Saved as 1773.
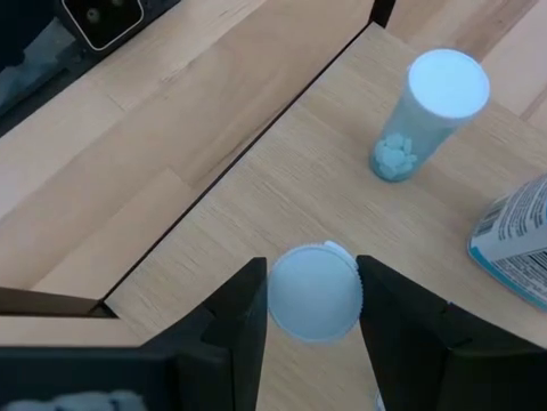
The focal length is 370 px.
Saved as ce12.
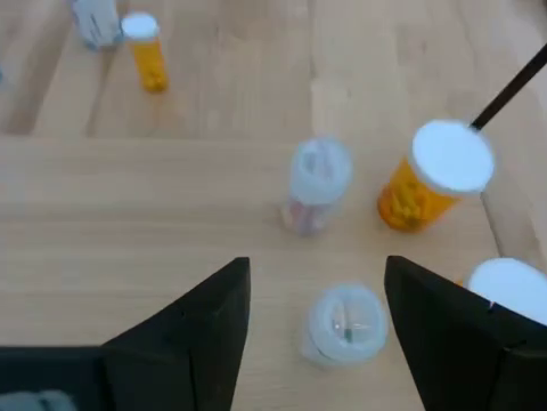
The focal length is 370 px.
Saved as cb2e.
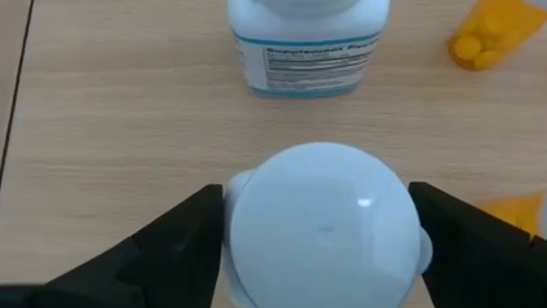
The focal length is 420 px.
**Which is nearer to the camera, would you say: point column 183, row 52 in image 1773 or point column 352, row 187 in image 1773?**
point column 352, row 187 in image 1773

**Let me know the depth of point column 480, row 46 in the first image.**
approximately 25.3 cm

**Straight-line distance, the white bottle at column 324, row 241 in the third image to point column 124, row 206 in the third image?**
approximately 11.4 cm

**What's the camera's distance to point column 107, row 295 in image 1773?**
approximately 15.8 cm

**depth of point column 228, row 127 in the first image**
approximately 23.3 cm

